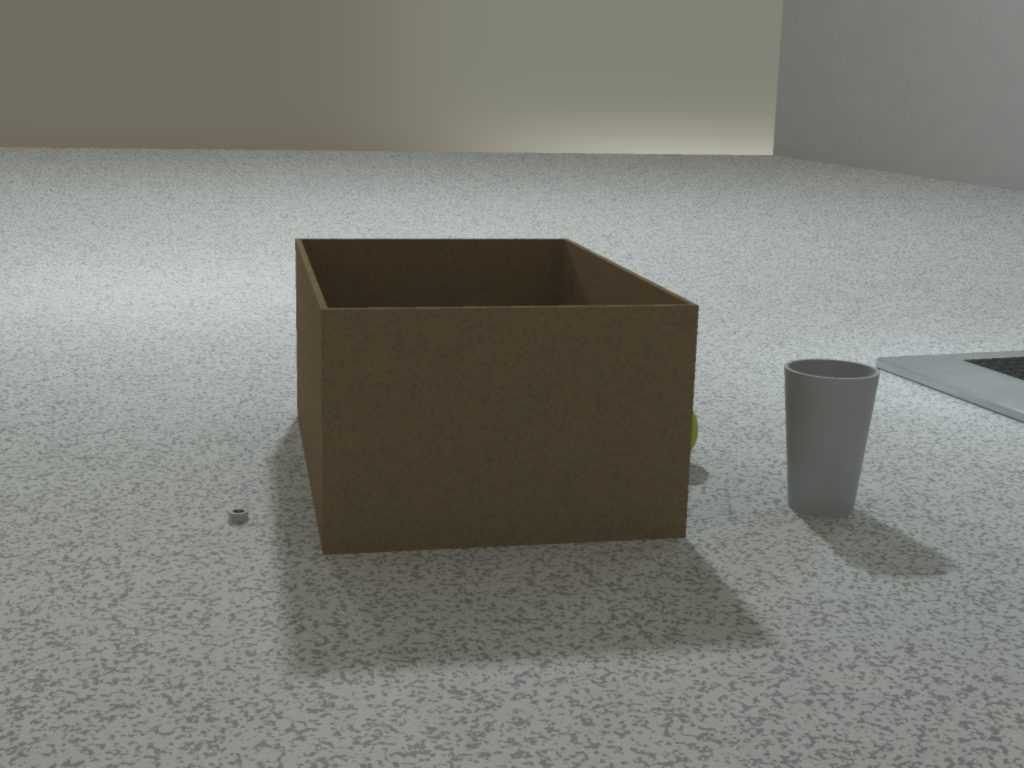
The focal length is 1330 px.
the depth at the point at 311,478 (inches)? Roughly 40.6 inches.
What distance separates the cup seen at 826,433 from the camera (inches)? Roughly 38.9 inches.
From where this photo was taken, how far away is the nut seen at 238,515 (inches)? Roughly 37.9 inches.
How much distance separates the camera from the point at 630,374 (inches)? Roughly 36.2 inches.
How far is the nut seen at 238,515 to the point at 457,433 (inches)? Roughly 7.2 inches.
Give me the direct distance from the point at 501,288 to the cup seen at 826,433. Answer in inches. Roughly 15.7 inches.
